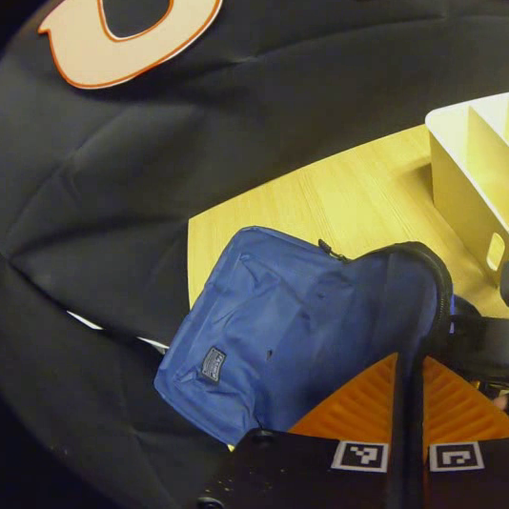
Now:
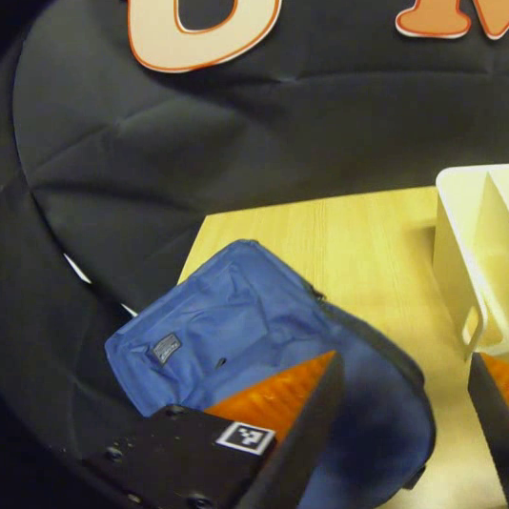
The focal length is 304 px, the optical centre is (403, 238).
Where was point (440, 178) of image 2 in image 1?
[428, 120]
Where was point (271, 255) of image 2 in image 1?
[276, 233]
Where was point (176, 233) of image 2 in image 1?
[166, 245]
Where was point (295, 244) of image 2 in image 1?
[291, 216]
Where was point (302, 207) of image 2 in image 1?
[285, 182]
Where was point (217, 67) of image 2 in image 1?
[164, 65]
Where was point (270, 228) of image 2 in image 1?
[259, 209]
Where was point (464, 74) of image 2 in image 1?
[420, 21]
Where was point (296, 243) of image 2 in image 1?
[292, 215]
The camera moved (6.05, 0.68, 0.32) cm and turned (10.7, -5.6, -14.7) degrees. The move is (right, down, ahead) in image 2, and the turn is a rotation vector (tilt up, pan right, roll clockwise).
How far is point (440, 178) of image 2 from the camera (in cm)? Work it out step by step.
Same point in image 1: (428, 120)
Lens distortion: too large to triangulate
Depth by eye: about 42.2 cm
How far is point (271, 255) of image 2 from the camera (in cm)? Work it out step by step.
Same point in image 1: (276, 233)
Lens distortion: too large to triangulate
Depth by eye: about 39.2 cm
